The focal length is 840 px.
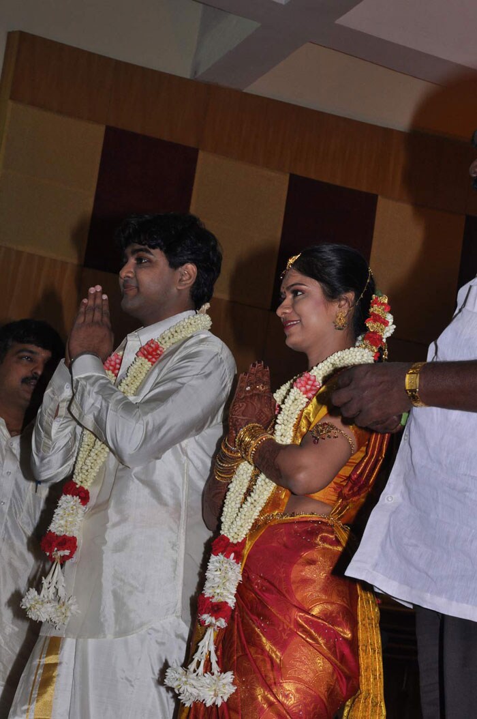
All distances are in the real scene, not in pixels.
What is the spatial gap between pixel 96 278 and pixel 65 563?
3.14 meters

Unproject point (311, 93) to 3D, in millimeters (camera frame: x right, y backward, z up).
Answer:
(532, -6129, 1932)

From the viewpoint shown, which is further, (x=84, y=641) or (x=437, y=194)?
(x=437, y=194)

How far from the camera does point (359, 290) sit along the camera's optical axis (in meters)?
2.62

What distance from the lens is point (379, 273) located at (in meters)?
6.14

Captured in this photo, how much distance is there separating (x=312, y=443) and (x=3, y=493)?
1.83 m

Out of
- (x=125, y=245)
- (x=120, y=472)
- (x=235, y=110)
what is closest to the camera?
(x=120, y=472)

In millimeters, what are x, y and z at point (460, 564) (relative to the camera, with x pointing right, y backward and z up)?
(419, -1595, -387)

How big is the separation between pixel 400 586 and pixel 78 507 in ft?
4.16

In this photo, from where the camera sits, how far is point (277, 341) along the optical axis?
5.88 metres

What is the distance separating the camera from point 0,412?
3.78 m

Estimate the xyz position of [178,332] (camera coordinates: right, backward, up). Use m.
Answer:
(-0.21, -2.91, 0.09)

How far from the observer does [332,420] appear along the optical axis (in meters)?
2.28

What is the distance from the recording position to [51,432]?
287cm

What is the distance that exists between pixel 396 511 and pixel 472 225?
200 inches

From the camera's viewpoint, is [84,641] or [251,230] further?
[251,230]

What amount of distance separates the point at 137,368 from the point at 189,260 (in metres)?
0.49

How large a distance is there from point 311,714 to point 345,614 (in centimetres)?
27

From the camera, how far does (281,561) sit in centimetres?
225

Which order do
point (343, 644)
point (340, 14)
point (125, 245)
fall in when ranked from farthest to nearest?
point (340, 14) → point (125, 245) → point (343, 644)

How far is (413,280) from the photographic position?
627 centimetres

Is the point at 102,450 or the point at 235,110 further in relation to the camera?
the point at 235,110

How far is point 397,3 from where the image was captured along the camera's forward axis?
16.5 feet
